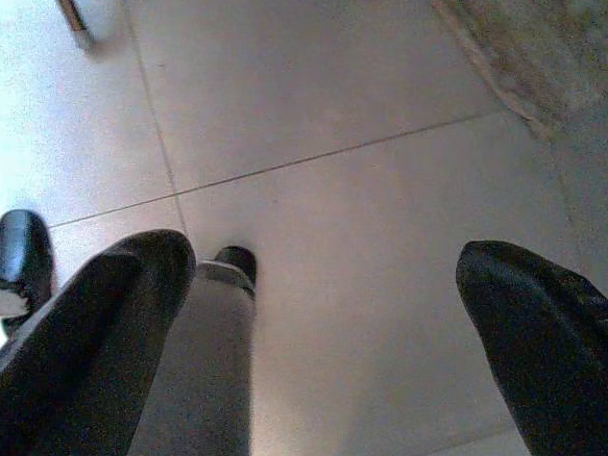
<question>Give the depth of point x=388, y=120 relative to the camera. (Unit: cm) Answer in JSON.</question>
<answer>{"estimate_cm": 62.3}</answer>
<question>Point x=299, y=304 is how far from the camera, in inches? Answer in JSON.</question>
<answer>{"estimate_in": 24.8}</answer>
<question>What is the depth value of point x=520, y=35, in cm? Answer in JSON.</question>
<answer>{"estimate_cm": 63.4}</answer>
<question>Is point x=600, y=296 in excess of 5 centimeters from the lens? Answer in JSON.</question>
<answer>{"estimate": true}</answer>
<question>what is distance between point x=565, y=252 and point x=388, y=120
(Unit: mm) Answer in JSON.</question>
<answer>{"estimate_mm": 351}</answer>
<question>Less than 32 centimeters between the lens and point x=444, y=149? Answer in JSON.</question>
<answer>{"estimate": false}</answer>
